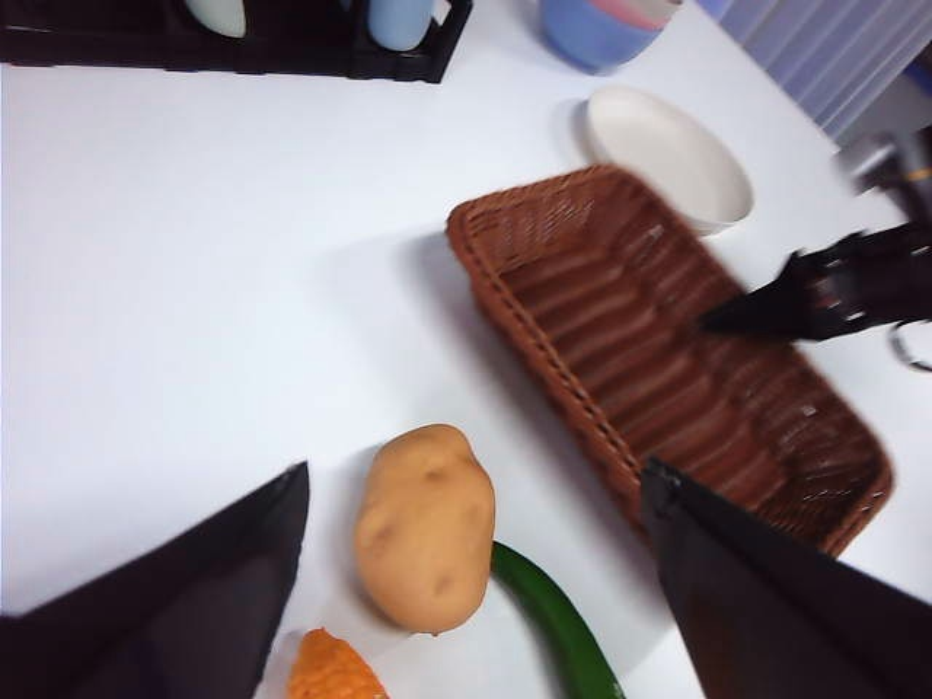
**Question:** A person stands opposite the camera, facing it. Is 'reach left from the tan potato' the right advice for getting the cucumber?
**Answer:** yes

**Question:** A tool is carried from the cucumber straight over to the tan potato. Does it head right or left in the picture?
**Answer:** left

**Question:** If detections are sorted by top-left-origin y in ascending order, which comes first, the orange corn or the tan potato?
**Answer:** the tan potato

